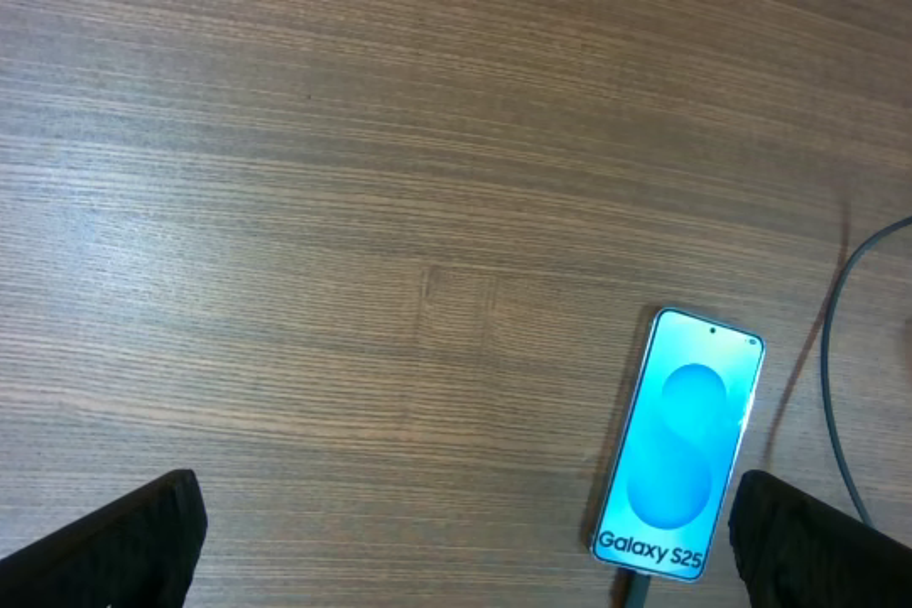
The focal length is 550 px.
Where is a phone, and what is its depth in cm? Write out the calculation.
Location: (693, 397)
Endpoints: (644, 571), (713, 322)
Apparent size = sqrt((713 - 644)^2 + (571 - 322)^2) = 258 px
Actual size ≈ 14.6 cm
Distance = focal length * actual size / apparent size = 550 * 14.6 / 258 = 31.1 cm
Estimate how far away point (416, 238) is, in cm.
29.2
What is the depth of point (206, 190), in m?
0.27
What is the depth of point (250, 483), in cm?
27.8
